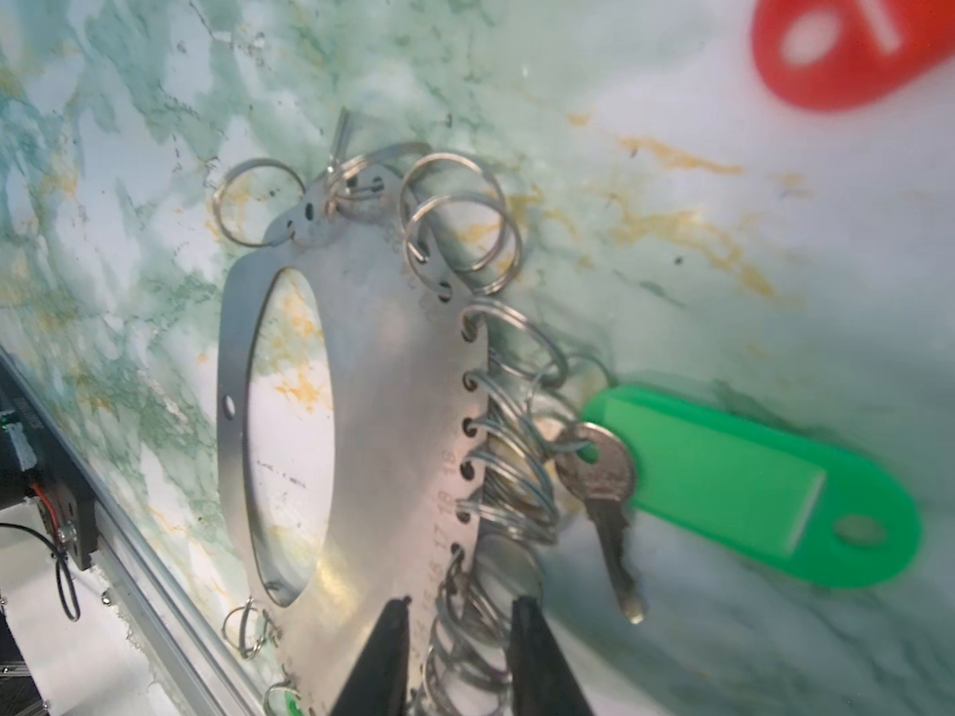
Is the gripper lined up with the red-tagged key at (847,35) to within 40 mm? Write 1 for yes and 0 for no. 0
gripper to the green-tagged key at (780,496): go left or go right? Right
